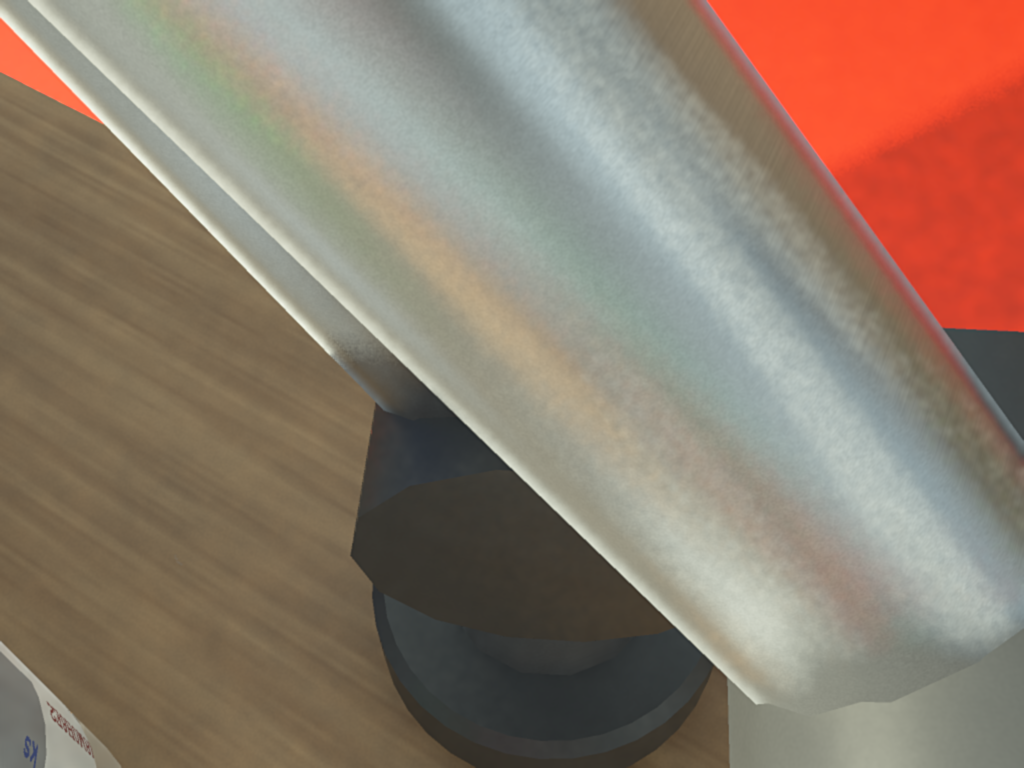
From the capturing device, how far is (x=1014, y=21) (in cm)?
165.9

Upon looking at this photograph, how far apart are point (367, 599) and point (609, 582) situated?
0.162m

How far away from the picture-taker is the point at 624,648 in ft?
1.167

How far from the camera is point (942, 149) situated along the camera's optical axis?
152.4 centimetres

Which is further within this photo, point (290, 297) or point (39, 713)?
point (39, 713)

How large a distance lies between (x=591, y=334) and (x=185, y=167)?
0.074 metres

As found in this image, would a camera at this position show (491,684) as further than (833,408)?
Yes

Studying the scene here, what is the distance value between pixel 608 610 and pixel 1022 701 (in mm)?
110

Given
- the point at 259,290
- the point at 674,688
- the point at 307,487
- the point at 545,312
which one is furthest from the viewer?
the point at 259,290

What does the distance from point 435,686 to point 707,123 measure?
0.794 feet

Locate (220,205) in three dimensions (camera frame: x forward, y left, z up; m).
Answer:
(0.188, 0.046, 0.028)

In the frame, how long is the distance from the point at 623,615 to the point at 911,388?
12.3 cm

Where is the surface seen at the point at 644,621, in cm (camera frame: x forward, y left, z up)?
(27.7, -3.1, -5.6)

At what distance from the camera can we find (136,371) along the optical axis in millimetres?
456

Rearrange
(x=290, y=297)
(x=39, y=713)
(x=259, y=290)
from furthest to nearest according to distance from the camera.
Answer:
(x=259, y=290) → (x=39, y=713) → (x=290, y=297)

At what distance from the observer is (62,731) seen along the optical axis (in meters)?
0.310

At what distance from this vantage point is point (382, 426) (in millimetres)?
251

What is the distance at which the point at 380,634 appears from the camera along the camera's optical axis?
0.363 meters

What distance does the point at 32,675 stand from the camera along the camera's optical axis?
12.33 inches

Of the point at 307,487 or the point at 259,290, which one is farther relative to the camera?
the point at 259,290

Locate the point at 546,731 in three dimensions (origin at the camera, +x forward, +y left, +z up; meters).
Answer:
(0.342, -0.010, -0.100)

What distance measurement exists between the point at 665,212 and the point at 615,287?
0.036ft

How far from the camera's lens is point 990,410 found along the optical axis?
0.618 ft
